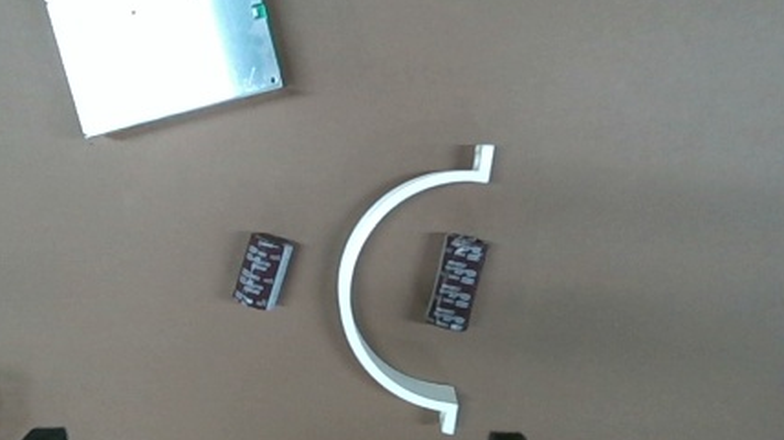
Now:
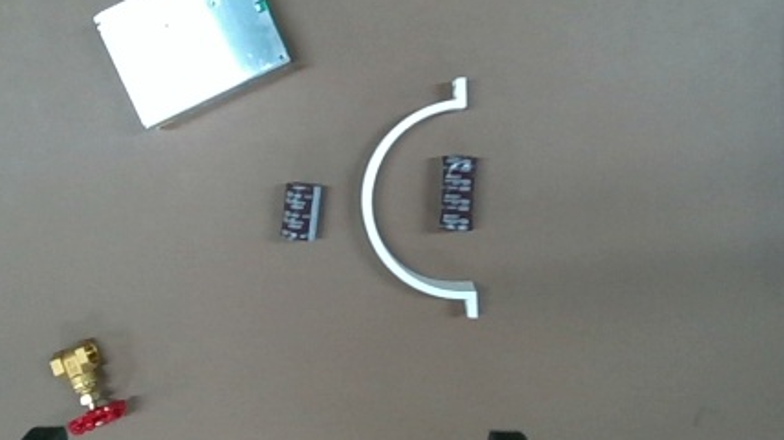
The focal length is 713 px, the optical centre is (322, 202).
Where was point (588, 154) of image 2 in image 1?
[619, 261]
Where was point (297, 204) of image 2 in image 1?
[260, 264]
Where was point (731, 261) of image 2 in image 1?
[758, 412]
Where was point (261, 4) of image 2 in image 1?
[258, 9]
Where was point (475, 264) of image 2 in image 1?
[461, 369]
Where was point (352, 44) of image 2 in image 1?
[362, 77]
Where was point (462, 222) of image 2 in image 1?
[457, 321]
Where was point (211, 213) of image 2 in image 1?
[152, 252]
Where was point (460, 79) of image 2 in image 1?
[487, 146]
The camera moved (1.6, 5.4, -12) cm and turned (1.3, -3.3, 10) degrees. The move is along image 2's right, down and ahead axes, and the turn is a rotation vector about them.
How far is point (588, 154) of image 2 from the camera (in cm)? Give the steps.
Match in image 1: (619, 261)
Lens distortion: small
Without the rotation = (619, 261) rotated by (-1.3, 3.3, -10) degrees = (676, 221)
Disparity in x = 676 - 588 = 88 px
Pixels from centre = 676 - 322 = 354 px
Depth = (focal length * move right - pixels from centre * move ahead) / disparity = (713 * 1.6 - 354 * (-12)) / 88 = (1140.8 - (-4248)) / 88 = 5388.8 / 88 = 61.2 cm
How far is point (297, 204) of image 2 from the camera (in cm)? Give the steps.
Match in image 1: (260, 264)
Lens distortion: small
Without the rotation = (260, 264) rotated by (-1.3, 3.3, -10) degrees = (314, 286)
Disparity in y = 286 - 204 = 82 px
Pixels from centre = 286 - 202 = 84 px
Depth = (focal length * move down - pixels from centre * move ahead) / disparity = (713 * 5.4 - 84 * (-12)) / 82 = (3850.2 - (-1008)) / 82 = 4858.2 / 82 = 59.2 cm
